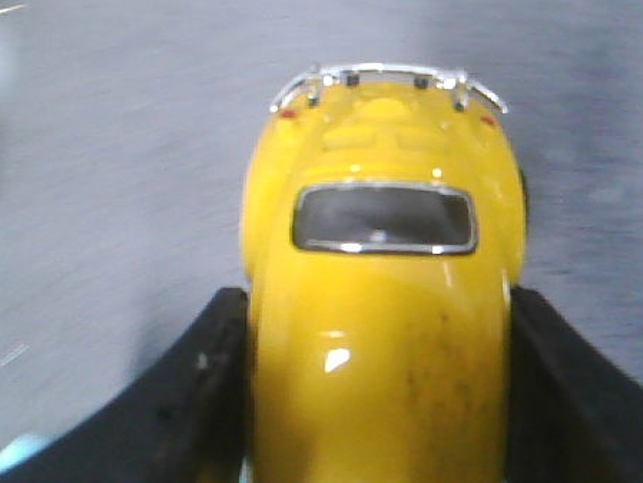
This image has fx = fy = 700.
1. I want to know how far point (400, 257) is from point (188, 336).
1. 0.030 m 2. 0.017 m 3. 0.054 m
1. 0.030 m
2. Between point (493, 139) and point (404, 311), which is at greater depth?
1. point (493, 139) 2. point (404, 311)
1. point (493, 139)
3. In this picture, how far from the camera is point (569, 43)?
1. 0.123 m 2. 0.258 m 3. 0.059 m
2. 0.258 m
4. Is point (400, 257) nearer than 0.2 m to the camera or not?
1. Yes 2. No
1. Yes
